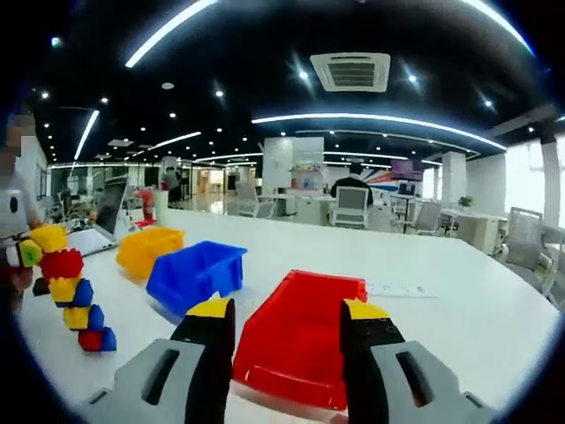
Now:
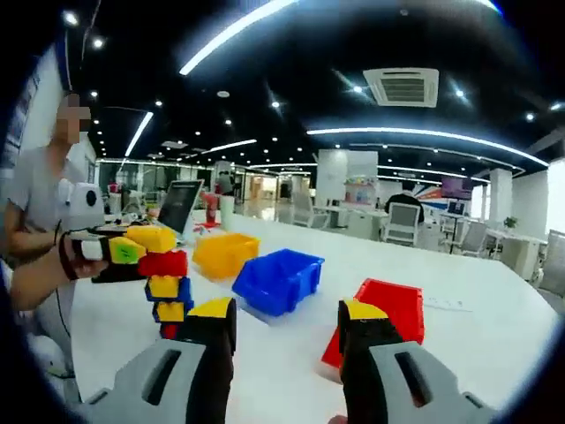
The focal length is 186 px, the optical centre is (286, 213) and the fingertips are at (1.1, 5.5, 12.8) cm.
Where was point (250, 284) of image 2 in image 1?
[163, 282]
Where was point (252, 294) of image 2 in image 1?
[163, 293]
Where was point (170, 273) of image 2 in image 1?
[65, 275]
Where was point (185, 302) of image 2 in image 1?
[89, 307]
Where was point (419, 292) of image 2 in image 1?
[362, 283]
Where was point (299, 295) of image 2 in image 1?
[213, 292]
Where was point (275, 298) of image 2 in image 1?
[186, 296]
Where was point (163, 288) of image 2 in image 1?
[59, 291]
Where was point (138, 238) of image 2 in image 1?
[38, 239]
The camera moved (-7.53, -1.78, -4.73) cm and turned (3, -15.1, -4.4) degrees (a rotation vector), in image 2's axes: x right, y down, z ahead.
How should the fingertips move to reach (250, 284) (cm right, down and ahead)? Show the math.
Same point in image 1: (163, 282)
Lens distortion: too large to triangulate
Depth ≈ 32.4 cm
Right of the camera ≈ -6.8 cm
Down from the camera ≈ 13.2 cm
From the fingertips = (right, down, depth) − fingertips = (-6.8, 13.2, 32.4) − (1.1, 5.5, 12.8) = (-7.9, 7.7, 19.6) cm
Between the fingers? no
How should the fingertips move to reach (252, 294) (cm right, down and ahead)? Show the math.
Same point in image 1: (163, 293)
Lens distortion: too large to triangulate
Depth ≈ 31.3 cm
Right of the camera ≈ -6.3 cm
Down from the camera ≈ 14.8 cm
From the fingertips = (right, down, depth) − fingertips = (-6.3, 14.8, 31.3) − (1.1, 5.5, 12.8) = (-7.4, 9.3, 18.5) cm
Between the fingers? no
